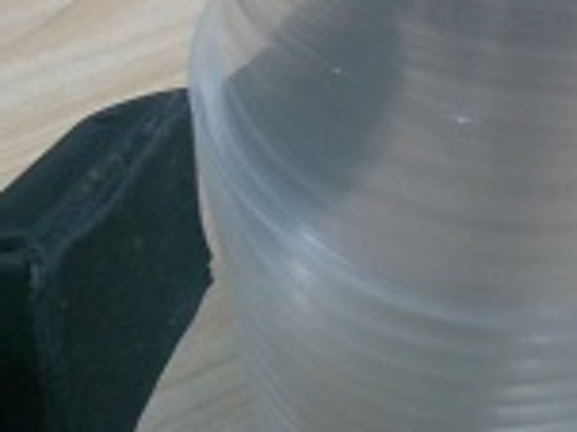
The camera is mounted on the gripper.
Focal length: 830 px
Prompt: In three-dimensional space, how far apart are the point at x=162, y=185 and the point at x=185, y=357?
a: 10cm b: 6cm c: 15cm
Response: a

Prompt: Would you say the point at x=108, y=21 or the point at x=162, y=185 is farther from the camera?
a: the point at x=108, y=21 b: the point at x=162, y=185
Response: a

Prompt: how far away is the point at x=70, y=342 from the camera in this shot
a: 5cm b: 8cm
Response: b

